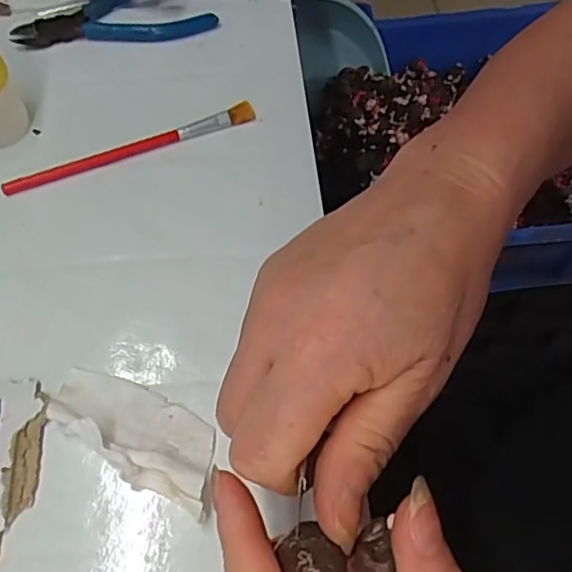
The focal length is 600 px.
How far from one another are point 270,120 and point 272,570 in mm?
249

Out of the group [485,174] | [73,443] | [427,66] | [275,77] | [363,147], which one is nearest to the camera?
[485,174]

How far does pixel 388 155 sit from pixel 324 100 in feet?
0.382

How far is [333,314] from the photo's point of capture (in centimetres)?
18.9

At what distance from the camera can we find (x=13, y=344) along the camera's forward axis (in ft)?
0.910

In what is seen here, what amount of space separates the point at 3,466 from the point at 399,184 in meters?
0.195

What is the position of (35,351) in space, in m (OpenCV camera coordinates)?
(-0.116, 0.030, 0.275)

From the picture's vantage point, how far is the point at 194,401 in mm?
266

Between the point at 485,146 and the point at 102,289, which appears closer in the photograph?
the point at 485,146

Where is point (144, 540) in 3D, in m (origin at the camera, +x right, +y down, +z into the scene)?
(-0.056, 0.101, 0.238)

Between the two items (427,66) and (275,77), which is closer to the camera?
(275,77)

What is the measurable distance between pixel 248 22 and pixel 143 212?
0.544 feet

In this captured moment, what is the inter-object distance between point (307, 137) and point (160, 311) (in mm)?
132

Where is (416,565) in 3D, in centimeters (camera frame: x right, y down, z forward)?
(3.6, 7.7, 16.8)

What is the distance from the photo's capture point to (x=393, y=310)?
7.45 inches

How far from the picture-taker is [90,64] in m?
0.364

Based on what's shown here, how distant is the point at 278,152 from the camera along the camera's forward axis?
0.339 m

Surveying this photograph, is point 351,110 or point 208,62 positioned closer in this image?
point 208,62

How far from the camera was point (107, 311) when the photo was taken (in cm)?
28.7

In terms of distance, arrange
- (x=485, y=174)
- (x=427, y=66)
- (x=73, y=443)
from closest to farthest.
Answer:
(x=485, y=174)
(x=73, y=443)
(x=427, y=66)

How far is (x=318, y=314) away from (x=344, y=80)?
671 millimetres

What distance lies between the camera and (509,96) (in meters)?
0.244

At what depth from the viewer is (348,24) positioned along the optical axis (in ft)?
2.623
